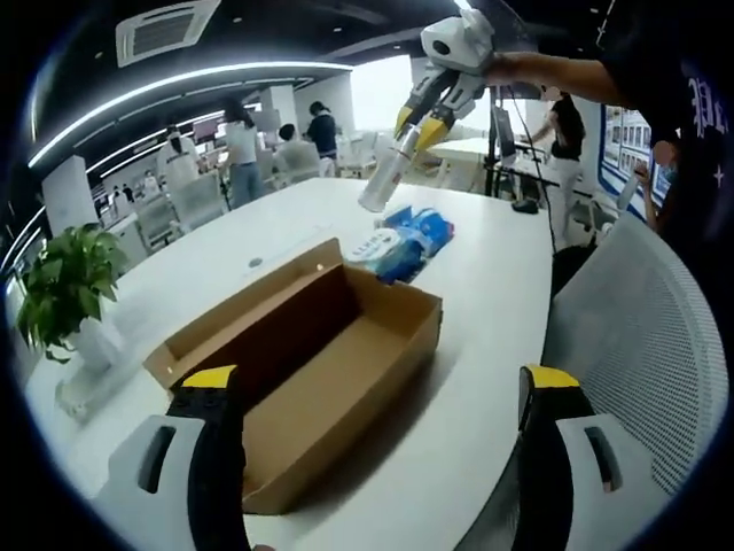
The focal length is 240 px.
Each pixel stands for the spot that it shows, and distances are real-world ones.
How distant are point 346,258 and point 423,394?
0.242m

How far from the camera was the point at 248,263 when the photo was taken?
0.534 metres

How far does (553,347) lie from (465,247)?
0.985 feet

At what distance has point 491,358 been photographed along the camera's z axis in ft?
0.917

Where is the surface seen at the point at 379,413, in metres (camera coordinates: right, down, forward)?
(0.002, 0.147, 0.210)

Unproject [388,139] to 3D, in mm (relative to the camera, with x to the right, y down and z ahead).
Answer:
(220, -2561, 4456)

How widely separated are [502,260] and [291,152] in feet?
9.143

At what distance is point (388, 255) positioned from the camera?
0.394m

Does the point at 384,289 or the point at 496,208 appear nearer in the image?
the point at 384,289

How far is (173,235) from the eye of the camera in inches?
53.09

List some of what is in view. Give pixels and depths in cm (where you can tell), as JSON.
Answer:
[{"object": "white table", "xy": [481, 380], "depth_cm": 25.5}, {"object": "soft blue-and-white plastic pack", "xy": [401, 249], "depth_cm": 41.7}, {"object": "grey mesh chair", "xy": [642, 344]}, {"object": "potted plant", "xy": [64, 282]}]

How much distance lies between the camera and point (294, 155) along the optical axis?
2565mm

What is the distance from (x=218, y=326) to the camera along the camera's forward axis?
0.330 m

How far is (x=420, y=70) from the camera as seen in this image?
3938 mm

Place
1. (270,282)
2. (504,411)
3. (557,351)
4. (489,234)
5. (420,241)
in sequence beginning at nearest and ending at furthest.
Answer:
(504,411) < (557,351) < (270,282) < (420,241) < (489,234)

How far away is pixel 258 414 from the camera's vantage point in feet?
0.748

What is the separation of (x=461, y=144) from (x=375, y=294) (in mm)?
2751

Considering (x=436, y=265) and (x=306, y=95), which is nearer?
(x=436, y=265)
